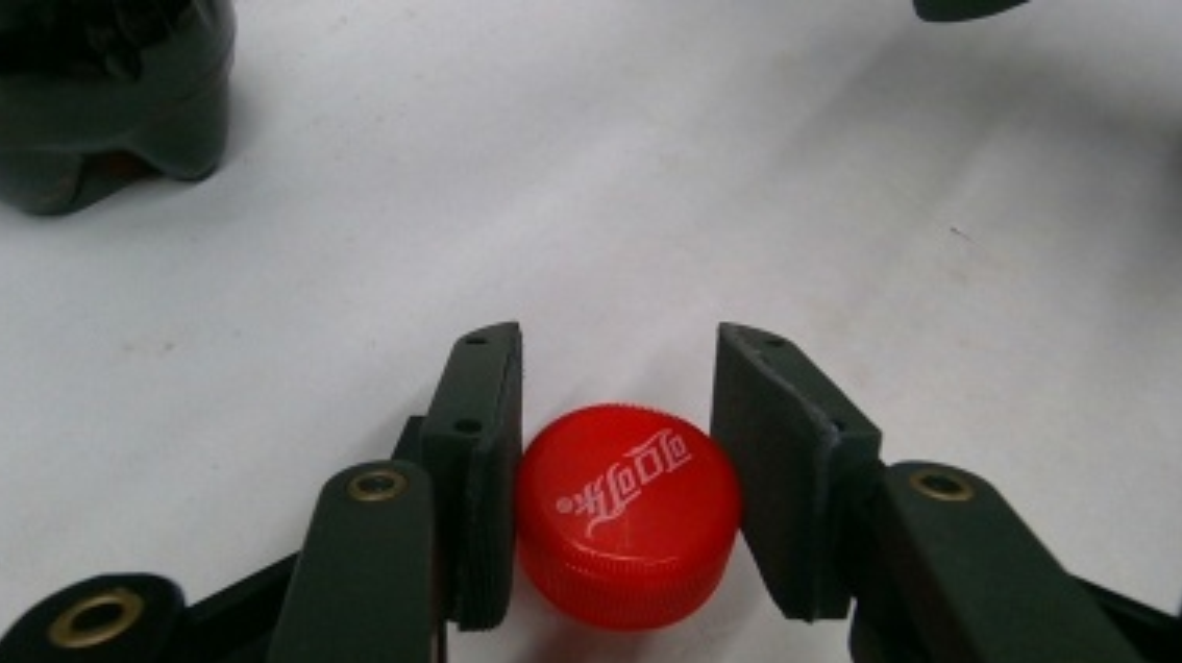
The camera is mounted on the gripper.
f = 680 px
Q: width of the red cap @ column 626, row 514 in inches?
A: 1.1
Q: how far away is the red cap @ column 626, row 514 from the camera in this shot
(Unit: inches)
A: 3.1
